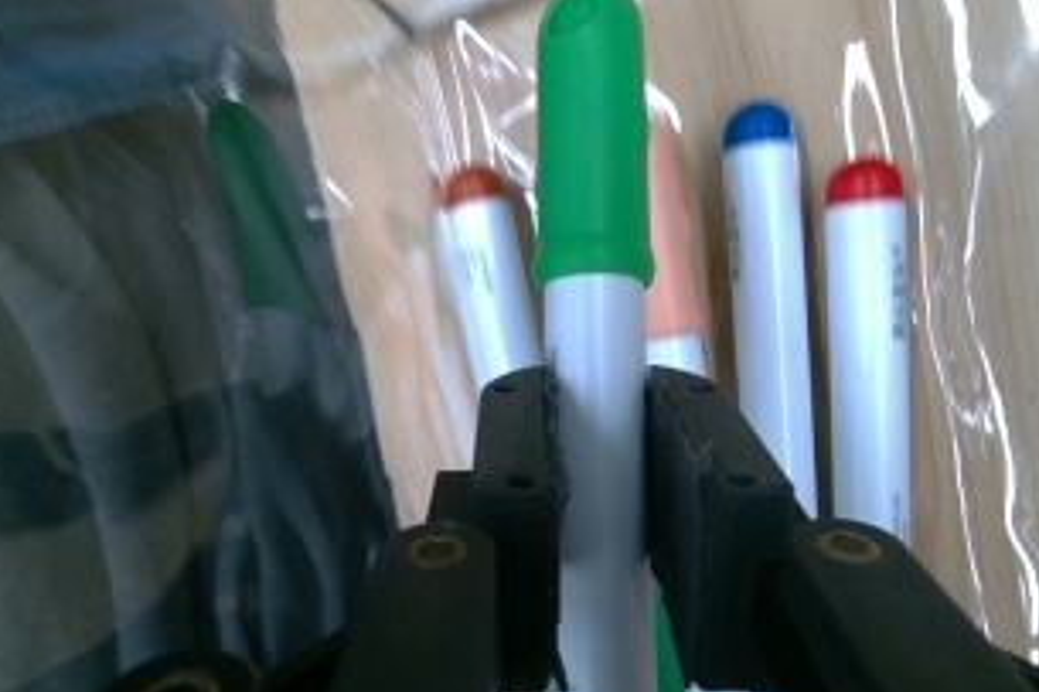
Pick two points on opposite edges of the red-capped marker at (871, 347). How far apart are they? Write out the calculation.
Actual size: about 1.5 cm
Opposite edges: (829, 347), (907, 347)
Size in the image = 907 - 829 = 78 px
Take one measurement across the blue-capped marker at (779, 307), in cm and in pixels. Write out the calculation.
Actual size: about 1.4 cm
Opposite edges: (735, 311), (807, 306)
Size in the image = sqrt((807 - 735)^2 + (311 - 306)^2) = 72 px
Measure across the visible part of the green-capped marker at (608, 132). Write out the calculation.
Actual size: about 1.7 cm
Opposite edges: (539, 132), (648, 132)
Size in the image = 648 - 539 = 109 px
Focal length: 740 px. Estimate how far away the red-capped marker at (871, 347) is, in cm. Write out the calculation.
Depth = focal length * actual size / size in the image = 740 * 1.5 / 78 = 14.2 cm
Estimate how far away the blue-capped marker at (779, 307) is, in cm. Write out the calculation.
Depth = focal length * actual size / size in the image = 740 * 1.4 / 72 = 14.4 cm
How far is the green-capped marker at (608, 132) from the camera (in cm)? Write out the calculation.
Depth = focal length * actual size / size in the image = 740 * 1.7 / 109 = 11.5 cm
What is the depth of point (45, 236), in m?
0.213
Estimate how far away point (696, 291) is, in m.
0.160
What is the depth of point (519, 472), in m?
0.081
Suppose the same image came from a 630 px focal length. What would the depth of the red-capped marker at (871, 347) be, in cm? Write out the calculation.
Depth = focal length * actual size / size in the image = 630 * 1.5 / 78 = 12.1 cm
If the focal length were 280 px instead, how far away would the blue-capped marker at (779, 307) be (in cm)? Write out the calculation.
Depth = focal length * actual size / size in the image = 280 * 1.4 / 72 = 5.4 cm
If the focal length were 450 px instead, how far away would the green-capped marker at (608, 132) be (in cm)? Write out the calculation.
Depth = focal length * actual size / size in the image = 450 * 1.7 / 109 = 7.0 cm
